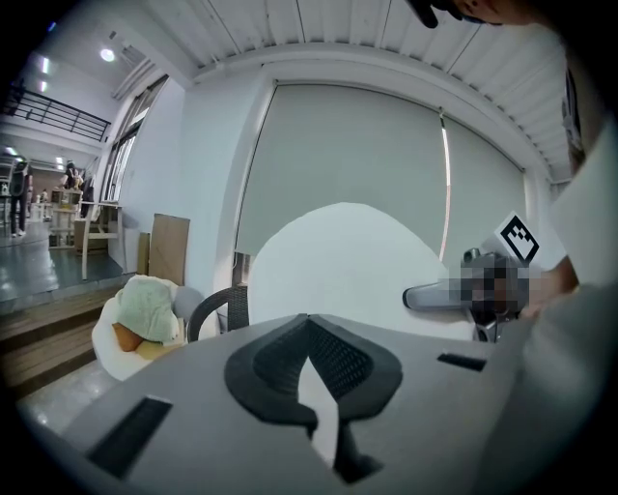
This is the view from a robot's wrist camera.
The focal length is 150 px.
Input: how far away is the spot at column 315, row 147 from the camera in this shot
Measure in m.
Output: 1.106 m
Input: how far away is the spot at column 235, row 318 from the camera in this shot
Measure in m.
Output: 0.777 m
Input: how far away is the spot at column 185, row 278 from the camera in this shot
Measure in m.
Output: 1.098 m
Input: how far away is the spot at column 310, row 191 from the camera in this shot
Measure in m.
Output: 1.128 m
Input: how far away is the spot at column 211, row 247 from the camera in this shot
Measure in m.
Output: 1.025 m
